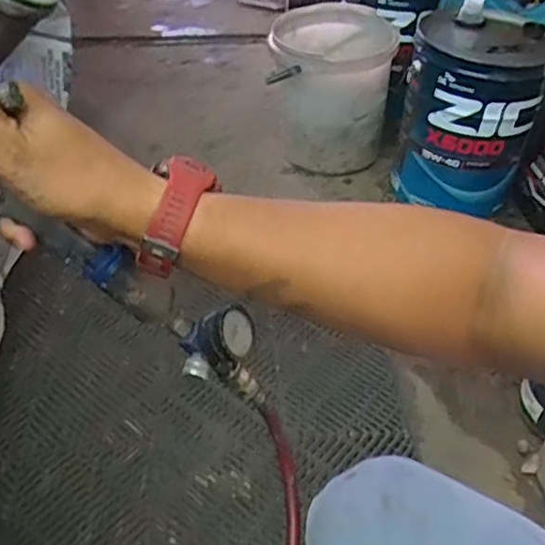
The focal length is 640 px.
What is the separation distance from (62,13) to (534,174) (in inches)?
42.06

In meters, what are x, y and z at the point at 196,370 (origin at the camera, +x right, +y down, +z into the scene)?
(-0.057, 0.073, 0.481)

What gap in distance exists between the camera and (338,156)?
1569mm

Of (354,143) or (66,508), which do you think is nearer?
(66,508)

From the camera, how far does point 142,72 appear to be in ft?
6.433

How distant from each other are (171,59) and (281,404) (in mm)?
1383

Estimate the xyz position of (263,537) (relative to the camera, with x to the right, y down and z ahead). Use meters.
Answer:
(-0.013, 0.371, 0.892)

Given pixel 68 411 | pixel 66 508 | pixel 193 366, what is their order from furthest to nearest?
pixel 68 411 > pixel 66 508 > pixel 193 366

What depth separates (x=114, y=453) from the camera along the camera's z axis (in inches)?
38.76

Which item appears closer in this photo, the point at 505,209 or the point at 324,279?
the point at 324,279

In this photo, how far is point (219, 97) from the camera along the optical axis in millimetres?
1902

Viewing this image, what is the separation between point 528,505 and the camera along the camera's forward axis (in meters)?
0.969

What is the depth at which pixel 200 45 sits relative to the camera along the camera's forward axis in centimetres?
212.1

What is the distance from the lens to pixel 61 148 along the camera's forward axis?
0.355 metres

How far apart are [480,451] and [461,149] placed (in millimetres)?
617

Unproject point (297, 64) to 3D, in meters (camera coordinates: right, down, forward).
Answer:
(0.055, -0.454, 1.396)

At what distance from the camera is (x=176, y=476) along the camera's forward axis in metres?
0.958

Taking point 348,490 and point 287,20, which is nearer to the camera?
point 348,490

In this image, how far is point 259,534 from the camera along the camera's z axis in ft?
2.936

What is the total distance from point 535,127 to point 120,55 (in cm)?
122.2

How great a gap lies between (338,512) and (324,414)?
0.592m

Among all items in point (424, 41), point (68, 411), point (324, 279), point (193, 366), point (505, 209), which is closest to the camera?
point (324, 279)

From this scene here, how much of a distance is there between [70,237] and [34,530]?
24.94 inches
